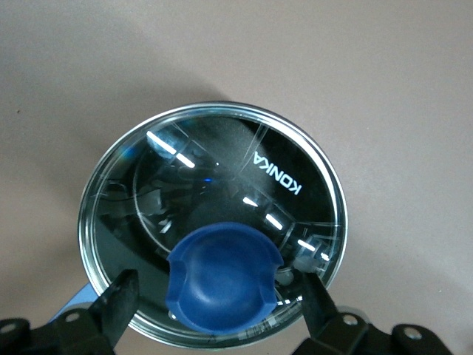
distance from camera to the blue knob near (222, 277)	14.2 centimetres
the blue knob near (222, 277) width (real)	5.2 centimetres
